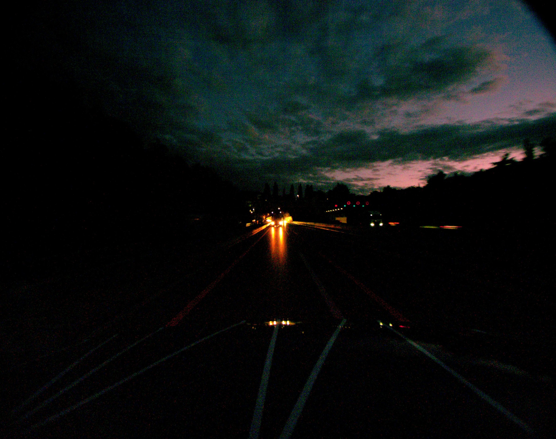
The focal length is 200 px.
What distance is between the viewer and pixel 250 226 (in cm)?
4371

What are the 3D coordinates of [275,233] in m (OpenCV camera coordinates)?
(-0.43, 1.39, 23.07)

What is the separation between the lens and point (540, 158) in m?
32.8

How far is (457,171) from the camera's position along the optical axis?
169ft

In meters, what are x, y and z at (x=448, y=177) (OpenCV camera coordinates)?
(48.25, -12.68, 55.63)

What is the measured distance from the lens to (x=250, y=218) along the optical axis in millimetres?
53144

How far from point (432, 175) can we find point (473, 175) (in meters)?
9.11

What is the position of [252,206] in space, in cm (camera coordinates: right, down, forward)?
(-1031, -606, 7621)

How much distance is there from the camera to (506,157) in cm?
4228

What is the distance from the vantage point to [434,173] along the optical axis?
5726 centimetres

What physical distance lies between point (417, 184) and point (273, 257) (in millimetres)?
76709

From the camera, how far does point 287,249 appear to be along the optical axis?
11.0 meters

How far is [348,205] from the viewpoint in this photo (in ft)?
250

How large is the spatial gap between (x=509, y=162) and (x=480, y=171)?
8.95 metres

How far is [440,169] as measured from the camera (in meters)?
56.8
